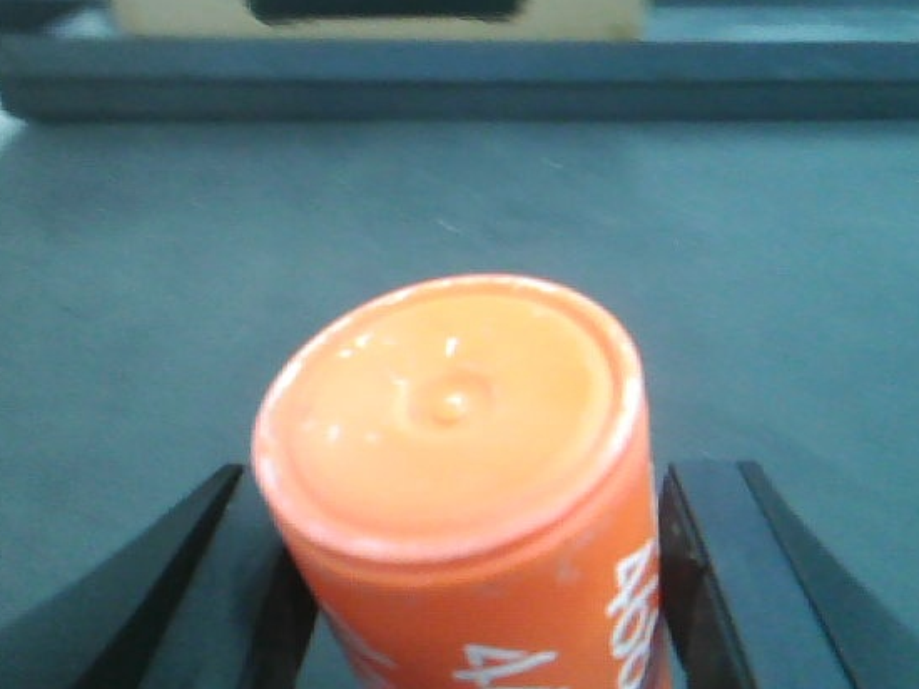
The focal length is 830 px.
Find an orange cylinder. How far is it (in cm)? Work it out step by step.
Location: (453, 467)
Edge pixels: (277, 522), (653, 489)
Size in pixels = √((653 − 277)² + (522 − 489)²) = 377 px
Physical size ≈ 4.6 cm
Distance from the camera = focal length × physical size / size in pixels = 830 × 4.6 / 377 = 10.1 cm
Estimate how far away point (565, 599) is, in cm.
9.8
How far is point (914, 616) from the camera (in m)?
0.396
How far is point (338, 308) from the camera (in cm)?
56.7
